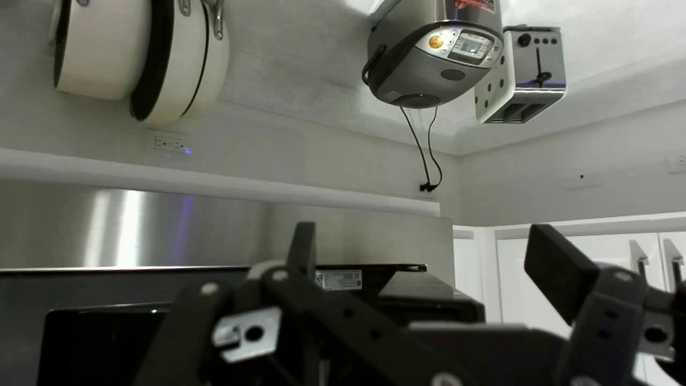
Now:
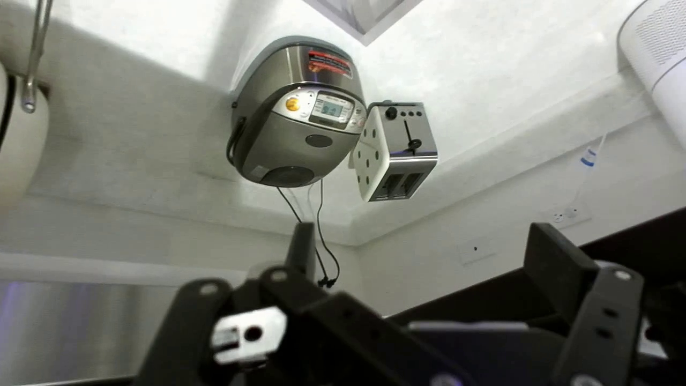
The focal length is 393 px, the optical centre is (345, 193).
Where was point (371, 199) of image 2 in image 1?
[486, 121]
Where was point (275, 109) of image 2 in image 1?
[418, 45]
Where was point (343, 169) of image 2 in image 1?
hidden
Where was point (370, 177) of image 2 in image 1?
[489, 102]
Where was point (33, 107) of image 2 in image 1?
[221, 34]
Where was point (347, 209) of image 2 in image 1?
[454, 120]
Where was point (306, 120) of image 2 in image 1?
[445, 56]
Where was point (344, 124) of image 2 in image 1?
[479, 60]
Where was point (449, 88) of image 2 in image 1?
[595, 14]
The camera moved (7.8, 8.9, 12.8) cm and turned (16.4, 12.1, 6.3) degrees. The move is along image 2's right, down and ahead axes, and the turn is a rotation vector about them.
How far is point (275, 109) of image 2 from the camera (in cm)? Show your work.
Match in image 1: (418, 45)
Lens distortion: small
With the camera's turn undone = (418, 45) rotated by (-16.4, -12.1, -6.3) degrees = (322, 163)
Parallax in y = 163 - 109 = 54 px
Pixels from centre = 163 - 193 = -30 px
Depth = (focal length * move down - pixels from centre * move ahead) / parallax = (393 * 8.9 - (-30) * 12.8) / 54 = (3497.7 - (-384)) / 54 = 3881.7 / 54 = 71.9 cm
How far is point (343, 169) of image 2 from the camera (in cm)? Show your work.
Match in image 1: hidden, so can't triangulate
Estimated depth ~ 128.9 cm
